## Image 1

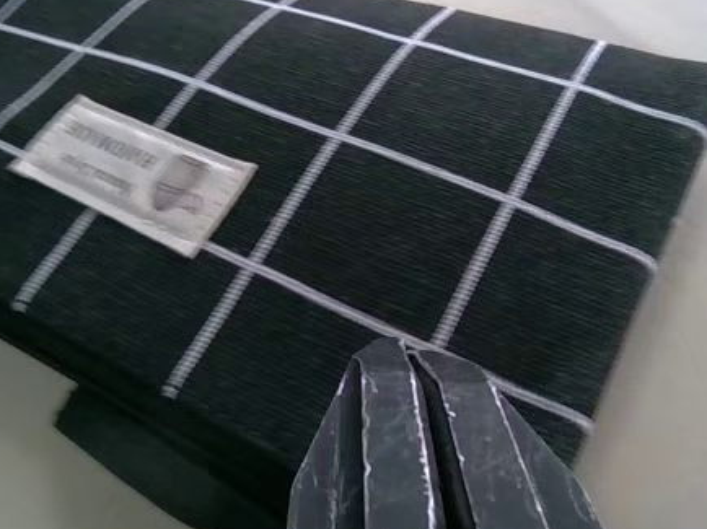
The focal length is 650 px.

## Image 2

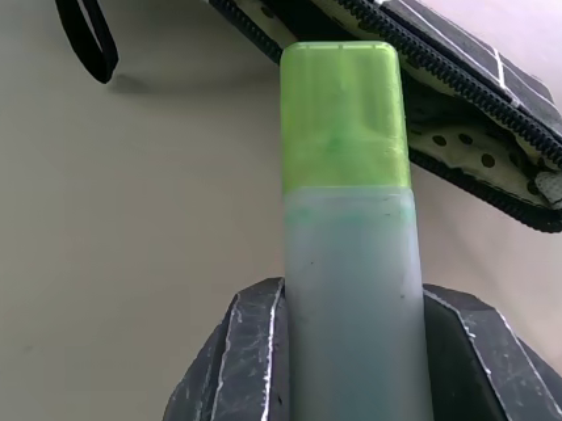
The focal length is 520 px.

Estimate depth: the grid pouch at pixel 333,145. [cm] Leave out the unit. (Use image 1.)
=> 15.7
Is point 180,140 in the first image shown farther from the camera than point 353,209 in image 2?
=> yes
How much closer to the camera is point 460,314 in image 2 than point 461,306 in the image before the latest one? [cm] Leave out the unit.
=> 5.6
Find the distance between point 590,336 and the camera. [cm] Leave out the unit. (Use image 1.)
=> 12.7
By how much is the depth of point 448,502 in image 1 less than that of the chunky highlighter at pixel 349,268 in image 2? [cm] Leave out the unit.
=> 2.5
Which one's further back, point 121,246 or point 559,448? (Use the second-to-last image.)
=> point 121,246
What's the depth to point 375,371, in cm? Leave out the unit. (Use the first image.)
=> 8.1
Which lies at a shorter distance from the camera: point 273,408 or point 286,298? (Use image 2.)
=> point 273,408
